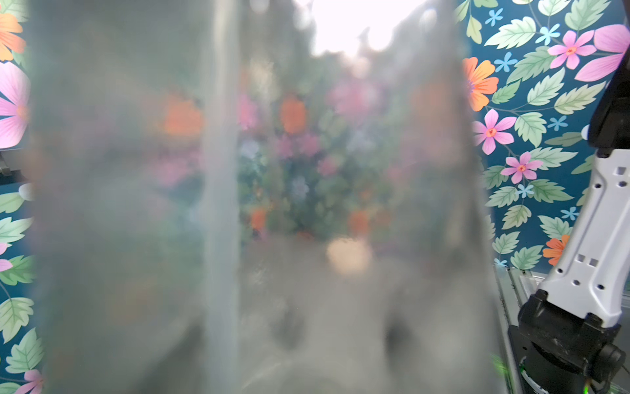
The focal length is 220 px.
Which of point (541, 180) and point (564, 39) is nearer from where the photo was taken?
point (564, 39)

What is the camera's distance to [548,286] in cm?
29.6

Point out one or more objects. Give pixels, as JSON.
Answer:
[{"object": "pale dip tube", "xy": [221, 204]}]

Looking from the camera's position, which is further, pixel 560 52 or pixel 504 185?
pixel 504 185

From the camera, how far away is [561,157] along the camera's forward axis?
18.50 inches

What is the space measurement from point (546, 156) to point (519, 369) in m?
0.41

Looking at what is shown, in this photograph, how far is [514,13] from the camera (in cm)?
44.0

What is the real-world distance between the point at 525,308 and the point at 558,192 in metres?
0.35

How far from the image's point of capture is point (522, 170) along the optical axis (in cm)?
51.1

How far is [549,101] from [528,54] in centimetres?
10.2

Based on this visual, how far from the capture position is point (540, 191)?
0.51m

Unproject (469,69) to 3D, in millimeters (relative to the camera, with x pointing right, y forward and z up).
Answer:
(379, 504, 278)

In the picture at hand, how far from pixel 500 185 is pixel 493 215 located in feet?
0.25

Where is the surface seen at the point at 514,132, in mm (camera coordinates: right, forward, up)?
(478, 497, 140)

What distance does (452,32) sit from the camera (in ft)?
1.62

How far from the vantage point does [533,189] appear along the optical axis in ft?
1.68

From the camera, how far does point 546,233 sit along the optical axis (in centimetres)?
52.2

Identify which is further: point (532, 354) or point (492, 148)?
point (492, 148)
